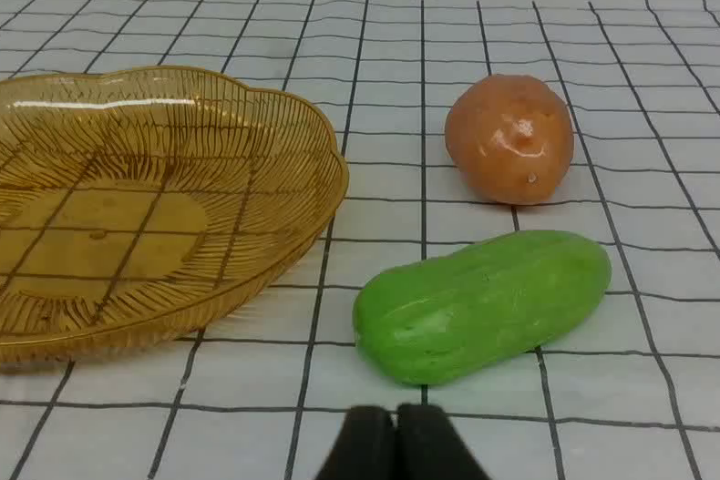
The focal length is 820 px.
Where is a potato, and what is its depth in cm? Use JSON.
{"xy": [509, 138], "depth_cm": 40.9}
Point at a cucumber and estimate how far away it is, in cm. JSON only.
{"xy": [483, 304], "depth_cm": 32.2}
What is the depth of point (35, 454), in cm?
30.0
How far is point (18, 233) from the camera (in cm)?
41.5
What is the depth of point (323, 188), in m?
0.401
